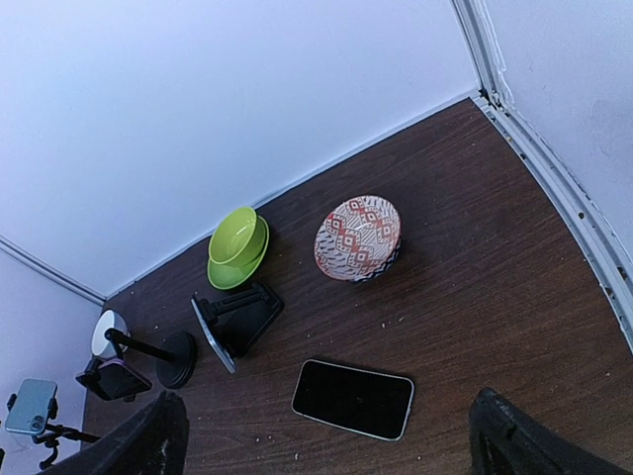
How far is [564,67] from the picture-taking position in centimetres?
26.7

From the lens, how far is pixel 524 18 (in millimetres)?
287

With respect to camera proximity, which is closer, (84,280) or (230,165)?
(230,165)

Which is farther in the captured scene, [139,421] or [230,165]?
[230,165]

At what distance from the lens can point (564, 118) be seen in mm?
326

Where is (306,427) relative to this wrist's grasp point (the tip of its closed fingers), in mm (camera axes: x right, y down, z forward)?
(-20, 180, 273)

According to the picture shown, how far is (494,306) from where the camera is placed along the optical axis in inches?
12.79

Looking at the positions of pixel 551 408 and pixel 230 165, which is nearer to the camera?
pixel 551 408

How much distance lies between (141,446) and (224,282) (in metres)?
0.522

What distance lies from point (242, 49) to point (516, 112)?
1.481 feet

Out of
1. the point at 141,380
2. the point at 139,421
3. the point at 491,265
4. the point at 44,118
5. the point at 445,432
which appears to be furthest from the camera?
the point at 44,118

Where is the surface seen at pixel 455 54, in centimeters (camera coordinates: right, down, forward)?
(22.2, -29.9, 47.1)

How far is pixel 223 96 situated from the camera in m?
0.500

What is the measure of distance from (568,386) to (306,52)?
21.37 inches

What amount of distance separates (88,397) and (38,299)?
1.066 feet

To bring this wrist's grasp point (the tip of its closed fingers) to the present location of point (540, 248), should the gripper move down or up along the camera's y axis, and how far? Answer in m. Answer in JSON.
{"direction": "up", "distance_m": 0.039}

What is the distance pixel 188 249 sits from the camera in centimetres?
72.7

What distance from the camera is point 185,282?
666 millimetres

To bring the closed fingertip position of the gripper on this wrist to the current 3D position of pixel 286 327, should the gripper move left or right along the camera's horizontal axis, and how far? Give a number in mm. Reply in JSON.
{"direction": "left", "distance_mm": 52}

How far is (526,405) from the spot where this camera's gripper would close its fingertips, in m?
0.276

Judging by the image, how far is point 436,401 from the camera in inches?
12.04

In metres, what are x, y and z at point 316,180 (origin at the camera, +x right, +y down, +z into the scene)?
(-0.010, -0.098, 0.600)

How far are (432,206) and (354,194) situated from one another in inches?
5.36

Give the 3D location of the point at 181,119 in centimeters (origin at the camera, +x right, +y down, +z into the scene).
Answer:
(-24.2, -20.0, 52.2)

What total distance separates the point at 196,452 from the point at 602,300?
57.9cm

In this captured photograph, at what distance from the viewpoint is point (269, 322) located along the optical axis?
1.572 ft

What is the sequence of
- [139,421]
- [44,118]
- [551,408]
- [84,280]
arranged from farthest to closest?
1. [84,280]
2. [44,118]
3. [551,408]
4. [139,421]
